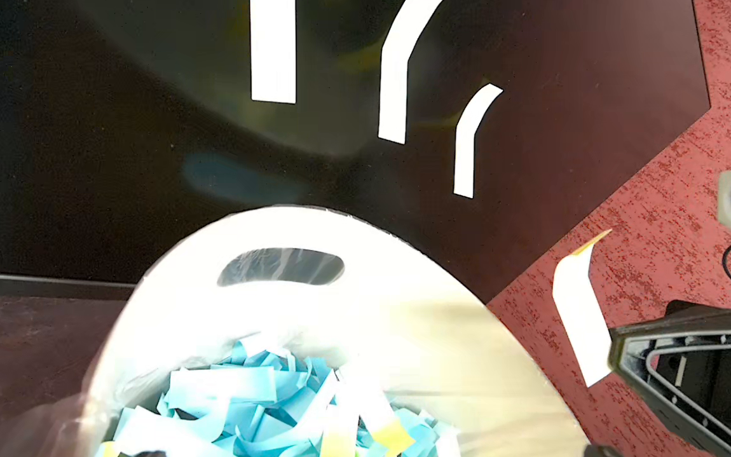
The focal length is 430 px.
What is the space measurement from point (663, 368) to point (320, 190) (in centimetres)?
20.5

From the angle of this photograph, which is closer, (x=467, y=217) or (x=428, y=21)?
(x=428, y=21)

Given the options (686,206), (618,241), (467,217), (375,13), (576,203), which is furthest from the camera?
(618,241)

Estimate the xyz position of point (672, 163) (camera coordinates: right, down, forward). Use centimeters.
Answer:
(53.5, -10.6, 72.9)

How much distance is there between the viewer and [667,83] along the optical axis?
1.247 ft

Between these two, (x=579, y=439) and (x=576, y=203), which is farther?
(x=576, y=203)

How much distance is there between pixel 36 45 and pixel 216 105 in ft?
0.223

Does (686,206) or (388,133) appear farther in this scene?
(686,206)

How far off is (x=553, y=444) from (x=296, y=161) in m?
0.225

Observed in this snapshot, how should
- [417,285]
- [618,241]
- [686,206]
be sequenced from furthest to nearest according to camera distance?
[618,241] → [686,206] → [417,285]

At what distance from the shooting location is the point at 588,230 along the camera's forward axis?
0.815 meters

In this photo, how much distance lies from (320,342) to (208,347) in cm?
8.1

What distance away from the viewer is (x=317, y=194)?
28.2 cm

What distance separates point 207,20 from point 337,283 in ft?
0.550

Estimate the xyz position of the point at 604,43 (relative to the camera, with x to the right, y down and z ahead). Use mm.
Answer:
(170, -124, 299)

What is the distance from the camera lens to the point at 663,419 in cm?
19.1

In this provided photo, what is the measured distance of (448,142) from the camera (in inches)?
11.83

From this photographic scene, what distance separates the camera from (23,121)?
0.175m

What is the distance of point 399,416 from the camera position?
0.283 m

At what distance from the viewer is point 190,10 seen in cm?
17.1

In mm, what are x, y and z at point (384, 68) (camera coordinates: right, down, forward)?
(10, -78, 223)

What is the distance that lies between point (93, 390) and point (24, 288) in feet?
0.518

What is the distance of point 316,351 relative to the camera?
1.046 feet
